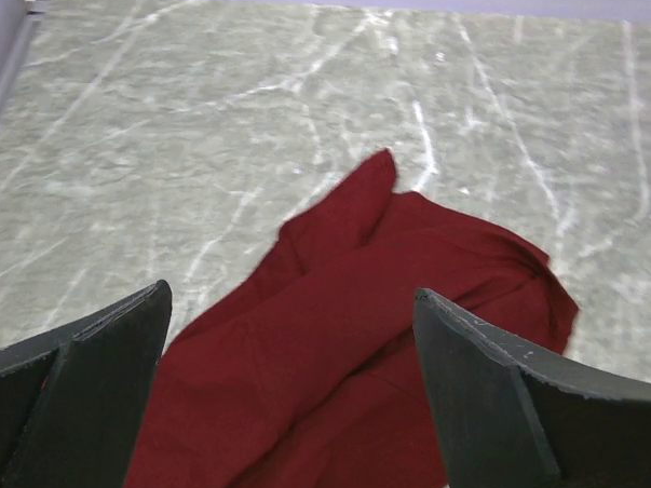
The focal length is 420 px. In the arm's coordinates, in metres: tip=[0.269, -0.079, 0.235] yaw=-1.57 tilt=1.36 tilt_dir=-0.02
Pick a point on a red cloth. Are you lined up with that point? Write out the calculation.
Red cloth: pixel (288, 398)
Spot straight below the gripper: (280, 380)
Gap right in the picture ≈ 0.006 m
Gap up in the picture ≈ -0.013 m
Picture right, in the arm's axes = (cos(yaw), sin(yaw)) = (cos(-1.57), sin(-1.57)) = (0.001, -1.000)
Picture up, in the arm's axes = (-sin(yaw), cos(yaw)) = (1.000, 0.001)
Move = gap right · picture right + gap up · picture up = 0.006 · (0.001, -1.000) + (-0.013) · (1.000, 0.001) = (-0.013, -0.006) m
New position = tip + move = (0.269, -0.079) + (-0.013, -0.006) = (0.256, -0.085) m
Distance to move = √((-0.013)² + (-0.006)²) = 0.014 m
Lined up (within 0.02 m)? 0.014 < 0.02, so yes
